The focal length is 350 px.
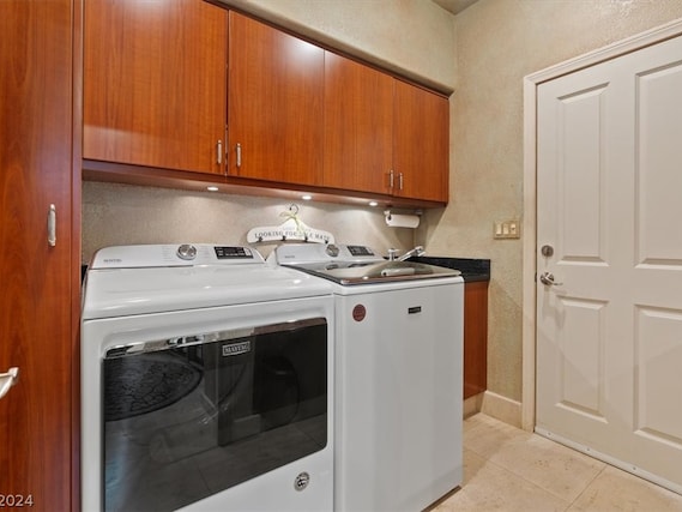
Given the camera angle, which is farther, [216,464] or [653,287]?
[653,287]

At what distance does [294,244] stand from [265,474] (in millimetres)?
1185

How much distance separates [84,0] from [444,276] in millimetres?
1668

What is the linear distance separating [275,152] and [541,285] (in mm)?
1649

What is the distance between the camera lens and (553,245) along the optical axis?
196cm

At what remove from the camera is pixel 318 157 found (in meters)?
1.80

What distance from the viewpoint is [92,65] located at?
1233mm

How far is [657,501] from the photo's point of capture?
1506 millimetres

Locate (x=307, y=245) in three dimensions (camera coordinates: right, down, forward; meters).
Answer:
(-0.18, -0.06, 1.92)

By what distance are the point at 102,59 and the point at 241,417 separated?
132 cm

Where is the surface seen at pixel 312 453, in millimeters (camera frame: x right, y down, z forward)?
(-98, 674, 1194)

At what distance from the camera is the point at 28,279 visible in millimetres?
745

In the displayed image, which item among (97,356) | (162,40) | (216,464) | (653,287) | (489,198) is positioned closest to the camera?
(97,356)

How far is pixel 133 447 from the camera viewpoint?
90 centimetres

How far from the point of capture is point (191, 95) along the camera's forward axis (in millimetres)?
1426

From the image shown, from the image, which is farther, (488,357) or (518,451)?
(488,357)

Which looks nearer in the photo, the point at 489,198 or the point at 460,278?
the point at 460,278

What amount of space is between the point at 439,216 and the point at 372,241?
1.76 ft

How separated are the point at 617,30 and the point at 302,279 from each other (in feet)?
6.47

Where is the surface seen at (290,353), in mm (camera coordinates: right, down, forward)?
(-165, 318, 1148)

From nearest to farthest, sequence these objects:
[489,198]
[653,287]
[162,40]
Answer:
[162,40] < [653,287] < [489,198]

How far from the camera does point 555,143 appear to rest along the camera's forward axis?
6.37ft

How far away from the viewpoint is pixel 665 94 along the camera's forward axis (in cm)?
158
